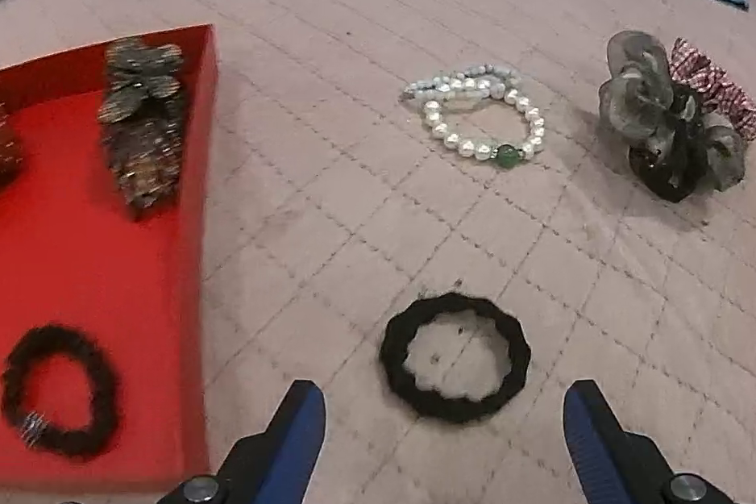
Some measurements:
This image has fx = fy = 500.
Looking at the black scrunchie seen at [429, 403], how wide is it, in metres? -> 0.057 m
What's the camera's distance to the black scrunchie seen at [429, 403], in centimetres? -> 17.6 cm
